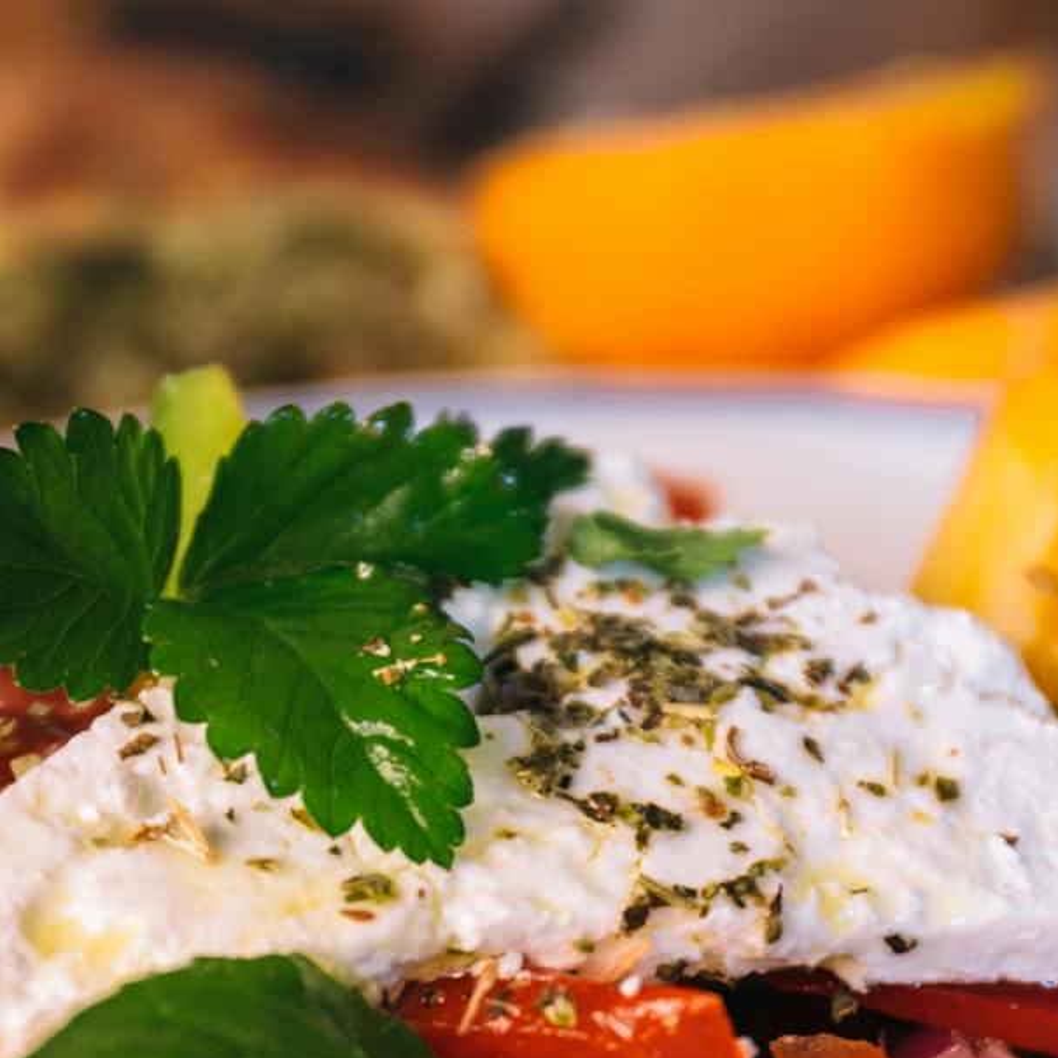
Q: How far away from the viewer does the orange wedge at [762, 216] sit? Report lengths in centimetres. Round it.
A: 42
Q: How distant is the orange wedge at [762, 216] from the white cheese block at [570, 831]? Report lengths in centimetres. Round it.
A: 19
